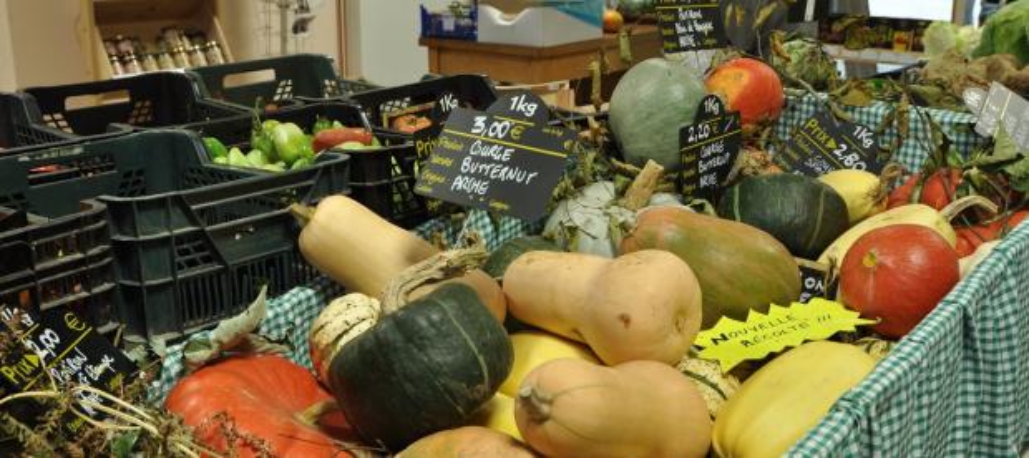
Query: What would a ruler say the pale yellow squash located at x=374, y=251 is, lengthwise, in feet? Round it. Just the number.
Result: 1
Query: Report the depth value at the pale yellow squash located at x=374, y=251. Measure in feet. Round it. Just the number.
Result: 7
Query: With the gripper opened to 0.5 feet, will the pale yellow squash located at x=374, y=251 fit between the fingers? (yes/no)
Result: yes
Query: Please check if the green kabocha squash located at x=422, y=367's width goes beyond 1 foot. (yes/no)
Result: no
